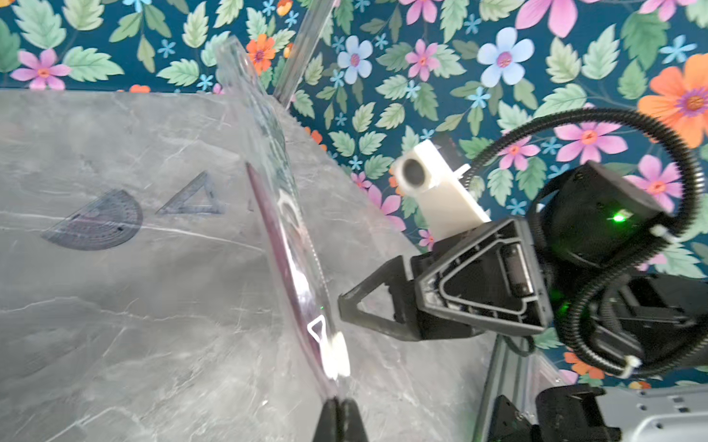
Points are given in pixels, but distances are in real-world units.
The distance from pixel (4, 68) to pixel (411, 404) is 65.6 centimetres.
The camera's distance to pixel (359, 65) comes out to 71.9 centimetres.
Along the camera's viewing axis, pixel (4, 68) is 39.5 centimetres out.
In camera coordinates, pixel (148, 362) has a depth of 28.6 centimetres.
Seen from the camera, pixel (411, 404) lies at a depth of 41.7 centimetres.
Measured in 3D, the distance from pixel (177, 283) to pixel (148, 362) is 8.4 centimetres.
Pixel (90, 192) is at a depth of 36.3 centimetres.
